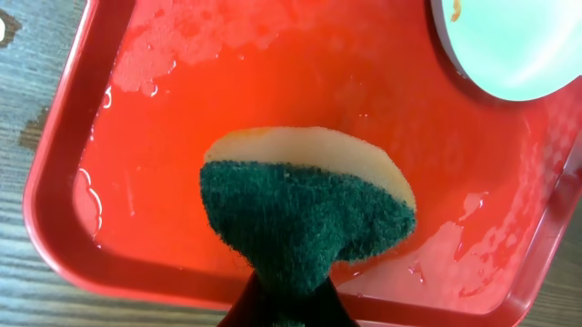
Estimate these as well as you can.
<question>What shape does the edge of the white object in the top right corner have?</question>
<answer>Rounded, a smooth curve</answer>
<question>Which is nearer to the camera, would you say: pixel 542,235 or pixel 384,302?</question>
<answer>pixel 384,302</answer>
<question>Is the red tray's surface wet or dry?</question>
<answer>The red tray's surface is wet, with drops and small puddles on it.</answer>
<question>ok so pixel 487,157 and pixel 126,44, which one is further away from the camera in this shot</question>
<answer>pixel 487,157</answer>
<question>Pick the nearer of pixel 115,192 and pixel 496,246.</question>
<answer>pixel 115,192</answer>
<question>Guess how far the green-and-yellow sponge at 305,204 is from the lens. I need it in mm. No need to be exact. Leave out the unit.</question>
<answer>68</answer>
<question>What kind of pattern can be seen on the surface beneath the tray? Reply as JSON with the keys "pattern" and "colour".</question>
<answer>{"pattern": "wood grain streaks", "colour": "greyish brown"}</answer>
